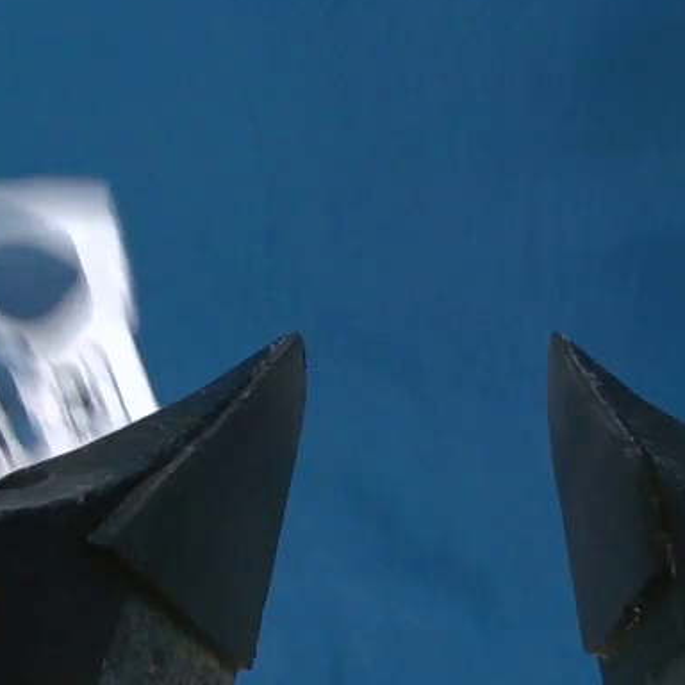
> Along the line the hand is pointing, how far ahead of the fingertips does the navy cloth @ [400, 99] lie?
14.7 centimetres
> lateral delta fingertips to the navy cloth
1.5 centimetres to the left
